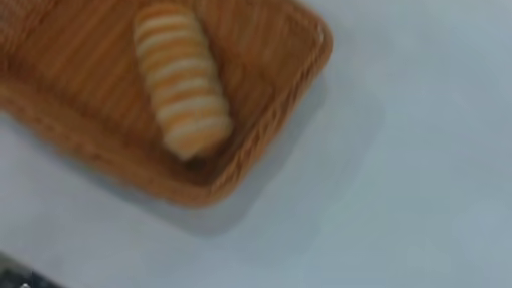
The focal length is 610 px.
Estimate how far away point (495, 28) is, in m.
0.62
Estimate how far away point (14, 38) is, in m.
0.55
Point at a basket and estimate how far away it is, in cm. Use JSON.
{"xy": [70, 79], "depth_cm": 55.2}
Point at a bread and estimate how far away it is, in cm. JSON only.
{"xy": [177, 66], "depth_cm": 51.4}
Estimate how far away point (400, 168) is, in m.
0.57
